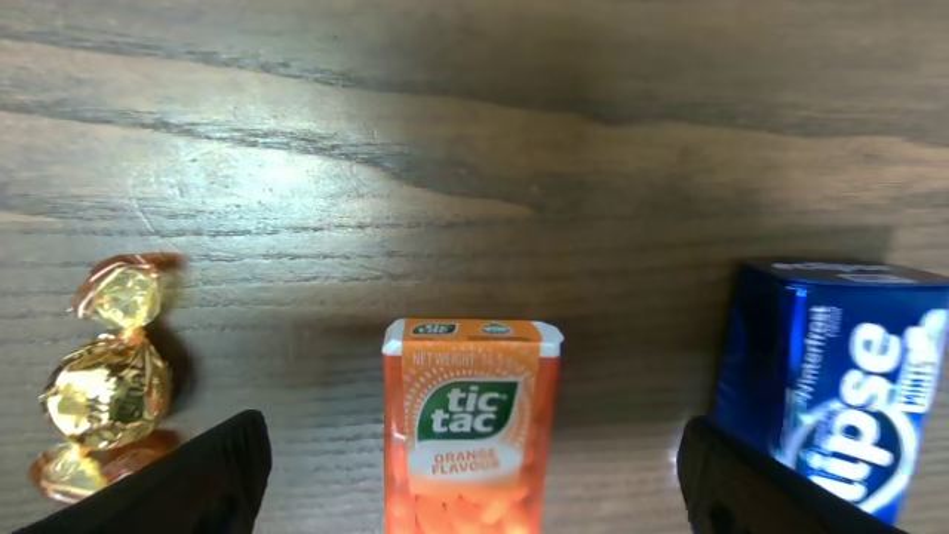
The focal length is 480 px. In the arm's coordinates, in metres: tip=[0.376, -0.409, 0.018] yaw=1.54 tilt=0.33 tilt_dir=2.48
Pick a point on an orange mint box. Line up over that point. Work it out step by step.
Orange mint box: at (475, 423)
Going straight down, the gripper lands at: (462, 434)
Offset right in the image ≈ 0.003 m
Offset up in the image ≈ 0.002 m
Image right, in the arm's axes = (cos(yaw), sin(yaw)) = (cos(1.54), sin(1.54)) = (0.031, 1.000)
Image up, in the arm's axes = (-sin(yaw), cos(yaw)) = (-1.000, 0.031)
Move = offset right × image right + offset up × image up = 0.003 × (0.031, 1.000) + 0.002 × (-1.000, 0.031) = (-0.002, 0.003) m
Target = tip + move = (0.376, -0.409) + (-0.002, 0.003) = (0.374, -0.406) m
Distance to move = √((-0.002)² + 0.003²) = 0.004 m
Lined up to begin with (within 0.02 m)? 0.004 < 0.02, so yes
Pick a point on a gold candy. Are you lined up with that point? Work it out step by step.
Gold candy: at (110, 377)
Going straight down, the gripper lands at: (462, 434)
Offset right in the image ≈ -0.073 m
Offset up in the image ≈ 0.012 m
Image right, in the arm's axes = (cos(yaw), sin(yaw)) = (cos(1.54), sin(1.54)) = (0.031, 1.000)
Image up, in the arm's axes = (-sin(yaw), cos(yaw)) = (-1.000, 0.031)
Move = offset right × image right + offset up × image up = -0.073 × (0.031, 1.000) + 0.012 × (-1.000, 0.031) = (-0.014, -0.073) m
Target = tip + move = (0.376, -0.409) + (-0.014, -0.073) = (0.362, -0.482) m
Distance to move = √((-0.014)² + (-0.073)²) = 0.074 m
Lined up (within 0.02 m)? 0.074 ≥ 0.02, so no
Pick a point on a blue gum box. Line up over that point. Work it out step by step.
Blue gum box: at (831, 387)
Going straight down, the gripper lands at: (462, 434)
Offset right in the image ≈ 0.078 m
Offset up in the image ≈ 0.009 m
Image right, in the arm's axes = (cos(yaw), sin(yaw)) = (cos(1.54), sin(1.54)) = (0.031, 1.000)
Image up, in the arm's axes = (-sin(yaw), cos(yaw)) = (-1.000, 0.031)
Move = offset right × image right + offset up × image up = 0.078 × (0.031, 1.000) + 0.009 × (-1.000, 0.031) = (-0.007, 0.078) m
Target = tip + move = (0.376, -0.409) + (-0.007, 0.078) = (0.369, -0.331) m
Distance to move = √((-0.007)² + 0.078²) = 0.078 m
Lined up to begin with (within 0.02 m)? 0.078 ≥ 0.02, so no
